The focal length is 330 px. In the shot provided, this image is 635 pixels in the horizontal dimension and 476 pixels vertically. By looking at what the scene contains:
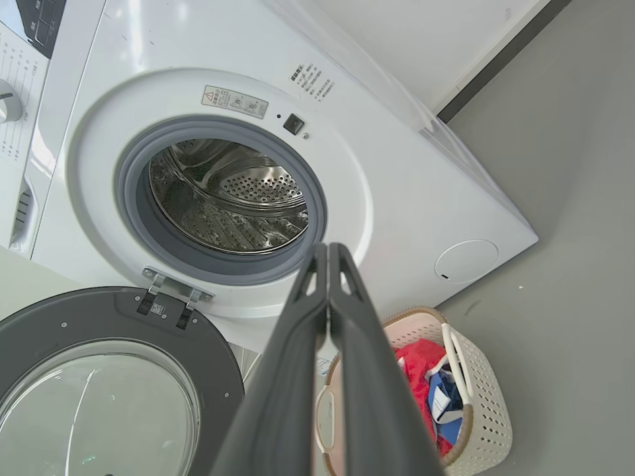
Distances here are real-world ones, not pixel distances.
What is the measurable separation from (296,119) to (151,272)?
415 mm

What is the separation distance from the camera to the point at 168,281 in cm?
64.2

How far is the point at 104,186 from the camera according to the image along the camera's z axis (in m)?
0.50

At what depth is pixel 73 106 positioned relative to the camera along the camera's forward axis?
41.5 cm

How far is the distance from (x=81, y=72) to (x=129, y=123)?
0.07 metres

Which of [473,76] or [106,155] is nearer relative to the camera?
[106,155]

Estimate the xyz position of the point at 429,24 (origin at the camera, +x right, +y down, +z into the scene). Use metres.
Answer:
(0.295, -0.565, 0.842)

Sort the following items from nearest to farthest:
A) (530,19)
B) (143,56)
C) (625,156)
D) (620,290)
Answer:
1. (143,56)
2. (620,290)
3. (625,156)
4. (530,19)

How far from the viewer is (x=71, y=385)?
504mm

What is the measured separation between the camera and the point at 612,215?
1.647 ft

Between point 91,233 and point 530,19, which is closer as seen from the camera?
point 91,233

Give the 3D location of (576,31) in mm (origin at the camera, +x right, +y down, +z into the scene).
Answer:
(612, -489, 732)

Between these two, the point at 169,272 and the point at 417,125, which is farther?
the point at 169,272

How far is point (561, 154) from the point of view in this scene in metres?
0.63

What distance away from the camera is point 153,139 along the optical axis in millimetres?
453

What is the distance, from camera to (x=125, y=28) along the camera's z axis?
1.167ft

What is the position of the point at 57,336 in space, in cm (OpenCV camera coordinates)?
(-41.1, 15.6, 51.3)

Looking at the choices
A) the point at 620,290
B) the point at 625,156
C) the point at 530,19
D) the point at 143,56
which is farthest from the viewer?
the point at 530,19

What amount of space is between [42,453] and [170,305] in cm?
27.5

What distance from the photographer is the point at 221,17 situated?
346 mm

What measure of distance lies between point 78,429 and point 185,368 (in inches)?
6.76

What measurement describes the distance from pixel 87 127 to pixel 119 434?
1.548 ft

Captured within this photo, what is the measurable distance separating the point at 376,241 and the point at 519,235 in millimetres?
245
